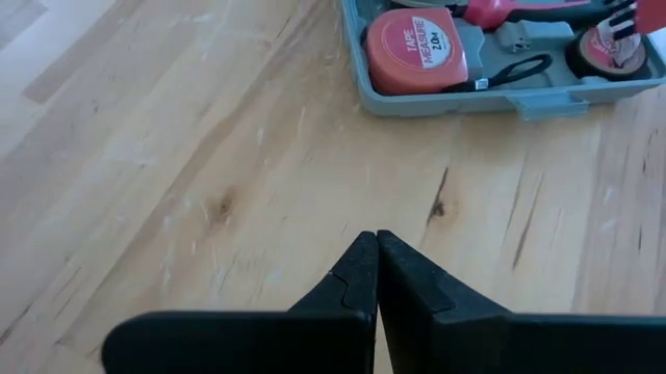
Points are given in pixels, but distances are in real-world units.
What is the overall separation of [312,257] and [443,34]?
0.502ft

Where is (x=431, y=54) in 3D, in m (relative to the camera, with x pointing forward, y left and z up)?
(0.196, -0.056, 0.079)

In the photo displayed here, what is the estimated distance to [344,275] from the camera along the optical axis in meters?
0.07

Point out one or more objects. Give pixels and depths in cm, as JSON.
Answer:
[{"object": "red tape measure", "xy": [415, 50], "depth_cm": 19.6}]

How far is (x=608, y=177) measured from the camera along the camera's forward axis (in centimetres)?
21.3

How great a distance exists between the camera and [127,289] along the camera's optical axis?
15.9 cm

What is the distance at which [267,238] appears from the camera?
6.89 inches

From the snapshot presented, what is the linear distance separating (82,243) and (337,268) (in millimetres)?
152

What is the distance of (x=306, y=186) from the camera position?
0.19 m

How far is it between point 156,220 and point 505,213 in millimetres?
192

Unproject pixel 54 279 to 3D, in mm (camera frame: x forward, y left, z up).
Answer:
(157, 132, -42)

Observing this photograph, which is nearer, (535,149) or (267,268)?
(267,268)

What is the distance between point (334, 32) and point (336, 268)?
0.639ft

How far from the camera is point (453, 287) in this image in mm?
68

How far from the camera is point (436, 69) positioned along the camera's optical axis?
0.632 feet

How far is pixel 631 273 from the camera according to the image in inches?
7.62
